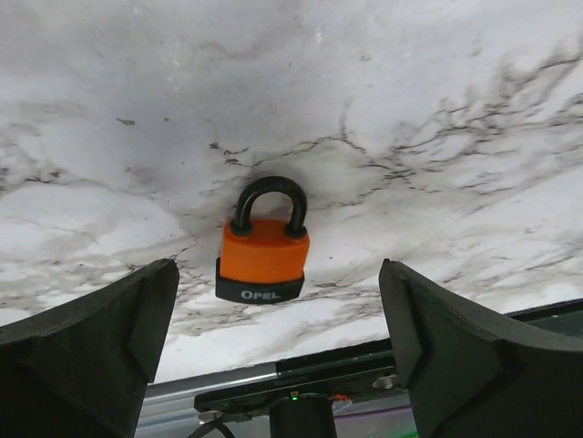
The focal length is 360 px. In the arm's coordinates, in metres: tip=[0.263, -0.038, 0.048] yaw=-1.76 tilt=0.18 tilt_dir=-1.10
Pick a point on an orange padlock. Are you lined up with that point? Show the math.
Orange padlock: pixel (264, 254)
Going straight down, the gripper lands at: (270, 211)
Gap right in the picture ≈ -0.005 m
Gap up in the picture ≈ -0.009 m
Picture right, in the arm's axes = (cos(yaw), sin(yaw)) = (cos(-1.76), sin(-1.76)) = (-0.188, -0.982)
Picture up, in the arm's axes = (-sin(yaw), cos(yaw)) = (0.982, -0.188)
Move = gap right · picture right + gap up · picture up = -0.005 · (-0.188, -0.982) + (-0.009) · (0.982, -0.188) = (-0.008, 0.007) m
Goal = tip + move = (0.263, -0.038) + (-0.008, 0.007) = (0.255, -0.031) m
Length of the move = √((-0.008)² + 0.007²) = 0.011 m
Lined up (within 0.02 m)? 0.011 < 0.02, so yes
